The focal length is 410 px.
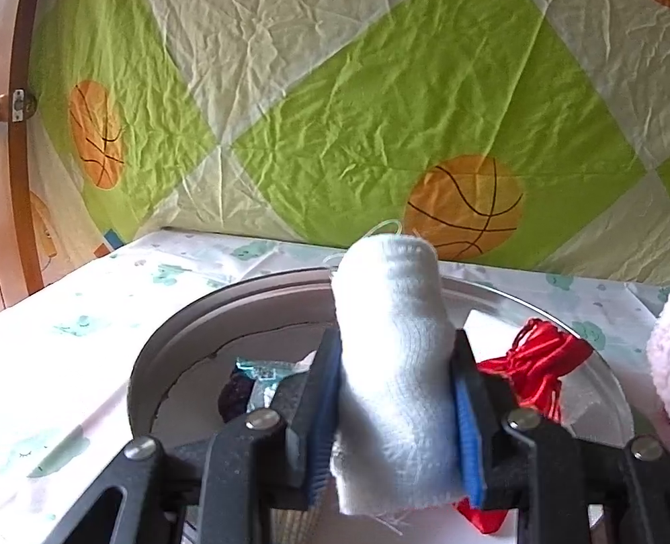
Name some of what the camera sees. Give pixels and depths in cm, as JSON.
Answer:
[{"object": "red drawstring pouch", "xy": [539, 363], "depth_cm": 19.7}, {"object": "round metal tray", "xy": [156, 371], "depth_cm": 22.9}, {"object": "white knitted roll", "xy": [389, 377], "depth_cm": 9.5}]

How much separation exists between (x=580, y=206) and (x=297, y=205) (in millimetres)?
369

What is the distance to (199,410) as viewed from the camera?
0.238m

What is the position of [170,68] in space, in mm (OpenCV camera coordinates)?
(-234, -267, 479)

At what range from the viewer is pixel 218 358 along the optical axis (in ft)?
0.946

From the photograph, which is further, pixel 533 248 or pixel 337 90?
pixel 533 248

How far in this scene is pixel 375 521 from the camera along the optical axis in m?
0.178

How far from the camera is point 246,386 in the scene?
8.94 inches

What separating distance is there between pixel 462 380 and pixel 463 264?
1.484 ft

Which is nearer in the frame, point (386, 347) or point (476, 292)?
point (386, 347)

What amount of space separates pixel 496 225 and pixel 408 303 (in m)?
0.427

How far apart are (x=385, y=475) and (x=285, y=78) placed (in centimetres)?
47.0

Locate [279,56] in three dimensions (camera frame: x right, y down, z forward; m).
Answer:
(-0.074, -0.258, 0.447)

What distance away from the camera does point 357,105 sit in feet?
1.491

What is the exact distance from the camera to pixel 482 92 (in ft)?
1.363

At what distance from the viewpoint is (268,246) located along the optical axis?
1.844ft

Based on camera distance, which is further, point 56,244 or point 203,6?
point 56,244

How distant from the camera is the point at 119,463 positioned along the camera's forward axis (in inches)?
2.65
